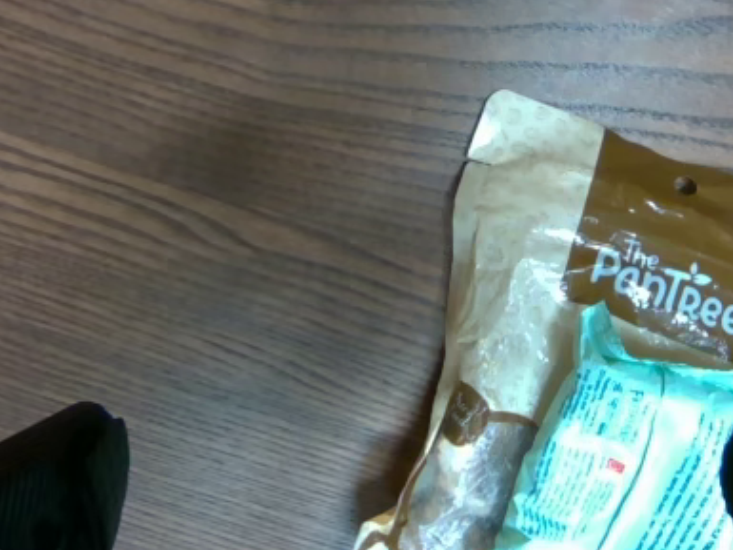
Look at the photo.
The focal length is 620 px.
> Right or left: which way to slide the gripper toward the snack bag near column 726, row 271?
Right
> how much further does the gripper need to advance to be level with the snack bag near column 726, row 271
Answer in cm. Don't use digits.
Eleven centimetres
